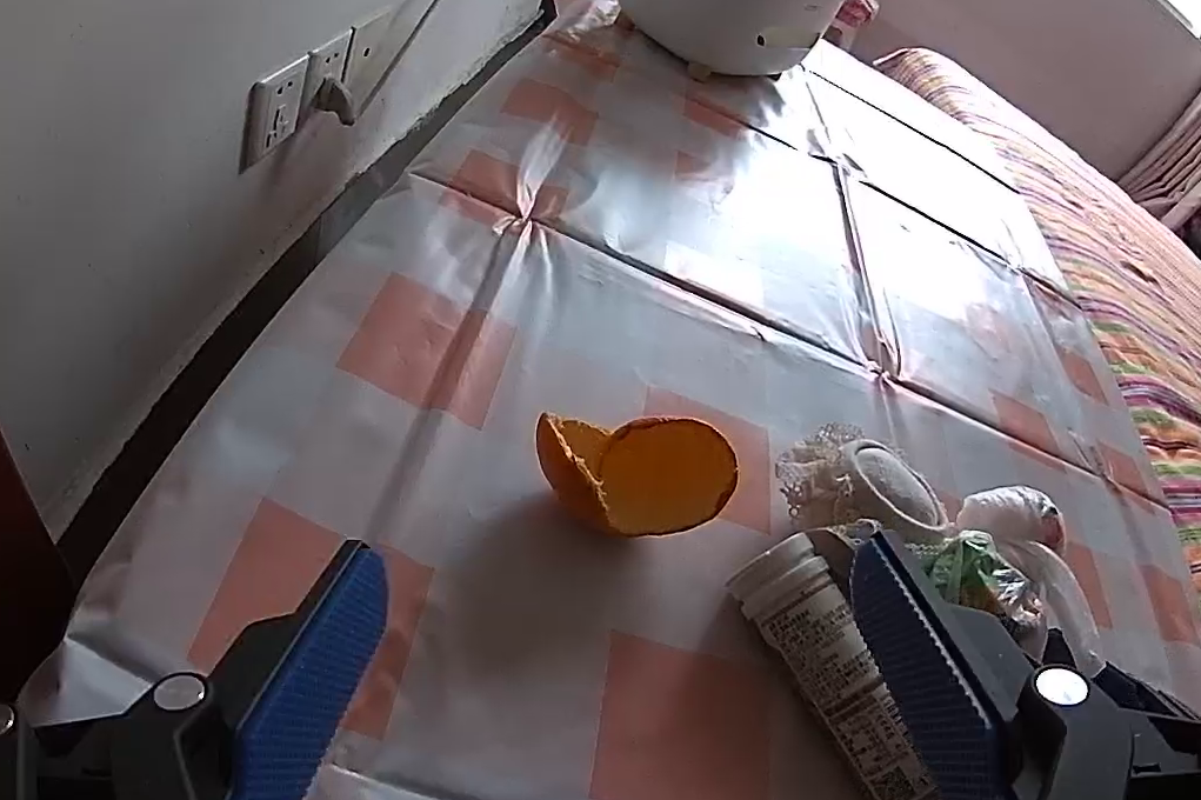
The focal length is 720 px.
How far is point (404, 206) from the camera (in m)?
0.307
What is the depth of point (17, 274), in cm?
31.8
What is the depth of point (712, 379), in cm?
31.1
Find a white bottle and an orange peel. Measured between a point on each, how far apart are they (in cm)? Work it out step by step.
White bottle: pixel (827, 666), depth ≈ 20.0 cm
Orange peel: pixel (639, 474), depth ≈ 22.3 cm
Difference across the image ≈ 8.2 cm
Depth difference = 22.3 − 20.0 = 2.3 cm
Total distance = √(difference across the image² + depth difference²) = √(8.2² + 2.3²) = 8.5 cm
